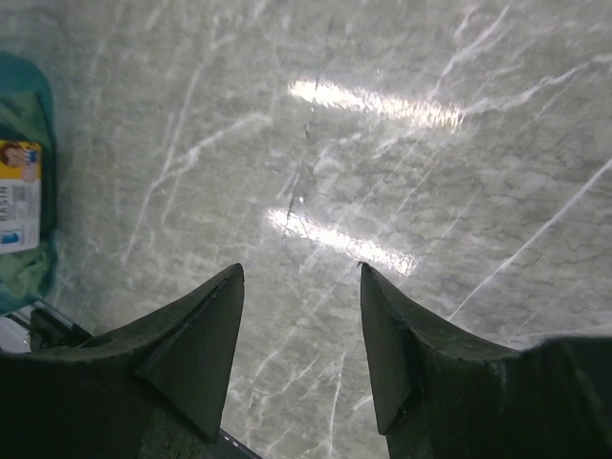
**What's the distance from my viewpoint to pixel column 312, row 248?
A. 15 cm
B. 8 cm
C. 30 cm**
C

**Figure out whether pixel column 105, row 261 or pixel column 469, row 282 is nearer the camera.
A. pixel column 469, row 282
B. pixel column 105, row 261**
A

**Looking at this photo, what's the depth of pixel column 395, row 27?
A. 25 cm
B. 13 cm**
A

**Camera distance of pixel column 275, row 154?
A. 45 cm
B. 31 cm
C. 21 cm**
B

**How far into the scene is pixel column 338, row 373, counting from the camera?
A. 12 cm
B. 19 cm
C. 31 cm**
C

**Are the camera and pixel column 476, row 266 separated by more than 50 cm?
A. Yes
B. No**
B

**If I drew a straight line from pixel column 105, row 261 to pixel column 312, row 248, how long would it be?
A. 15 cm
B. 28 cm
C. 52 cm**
B

